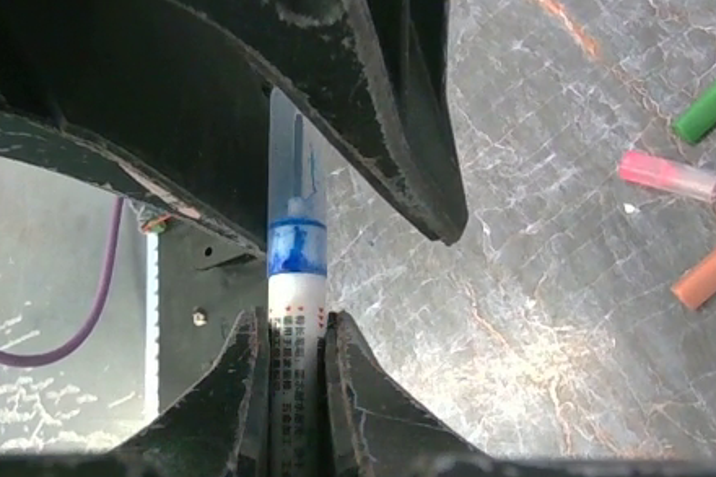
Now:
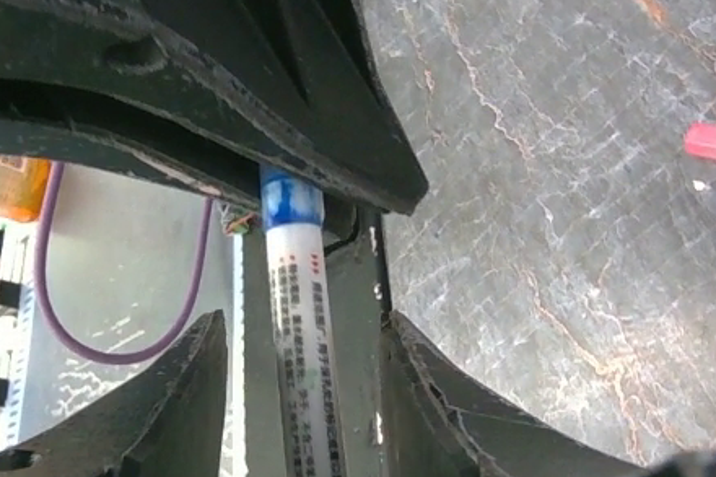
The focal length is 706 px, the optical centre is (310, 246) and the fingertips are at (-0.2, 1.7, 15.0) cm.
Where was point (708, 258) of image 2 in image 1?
[638, 275]
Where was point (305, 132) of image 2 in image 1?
[406, 137]
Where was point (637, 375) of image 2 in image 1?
[571, 382]
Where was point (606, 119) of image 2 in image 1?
[542, 141]
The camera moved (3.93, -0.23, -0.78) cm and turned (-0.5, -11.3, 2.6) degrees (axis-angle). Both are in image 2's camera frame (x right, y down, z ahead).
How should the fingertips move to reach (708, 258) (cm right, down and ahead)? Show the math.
Same point in image 1: (638, 275)
Lens distortion: small
Without the rotation = (638, 275) rotated by (0.5, 11.3, -2.6) degrees = (828, 252)
Parallax in x = 828 - 708 = 120 px
Pixels from centre = 828 - 310 = 518 px
Depth = (focal length × move right - pixels from centre × move ahead) / parallax = (706 × 3.93 - 518 × (-0.78)) / 120 = (2774.58 - (-404.04)) / 120 = 3178.62 / 120 = 26.5 cm
Right of the camera = (x - centre x) × depth / focal length = (708 - 310) × 26.5 / 706 = 14.9 cm
Down from the camera = (y - centre y) × depth / focal length = (258 - 246) × 26.5 / 706 = 0.5 cm
Offset = (right, down, depth) - fingertips = (14.9, 0.5, 26.5) - (-0.2, 1.7, 15.0) = (15.1, -1.2, 11.5) cm
Would closing now pinch that exact spot? no
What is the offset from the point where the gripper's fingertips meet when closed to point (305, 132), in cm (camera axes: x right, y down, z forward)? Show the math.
Same point in image 1: (406, 137)
Lens distortion: small
Without the rotation = (406, 137) rotated by (0.5, 11.3, -2.6) degrees = (548, 118)
Parallax in x = 548 - 305 = 243 px
Pixels from centre = 548 - 310 = 238 px
Depth = (focal length × move right - pixels from centre × move ahead) / parallax = (706 × 3.93 - 238 × (-0.78)) / 243 = (2774.58 - (-185.64)) / 243 = 2960.22 / 243 = 12.2 cm
Right of the camera = (x - centre x) × depth / focal length = (305 - 310) × 12.2 / 706 = -0.1 cm
Down from the camera = (y - centre y) × depth / focal length = (132 - 246) × 12.2 / 706 = -2.0 cm
Offset = (right, down, depth) - fingertips = (-0.1, -2.0, 12.2) - (-0.2, 1.7, 15.0) = (0.1, -3.7, -2.8) cm
Would closing now pinch that exact spot? no
